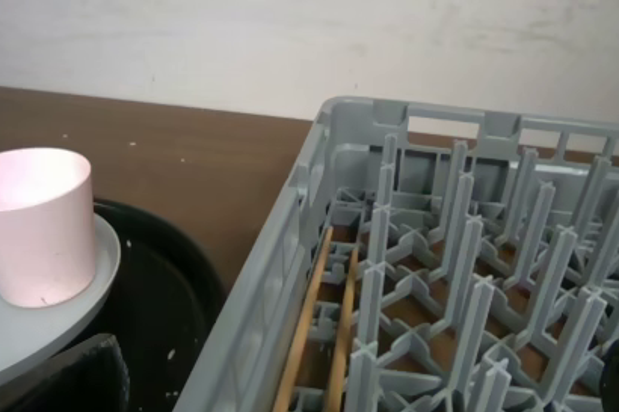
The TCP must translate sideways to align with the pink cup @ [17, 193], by 22.5 cm left.
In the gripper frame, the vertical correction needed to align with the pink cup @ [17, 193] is 6.9 cm down.
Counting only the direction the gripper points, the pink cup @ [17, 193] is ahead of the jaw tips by 21.5 cm.
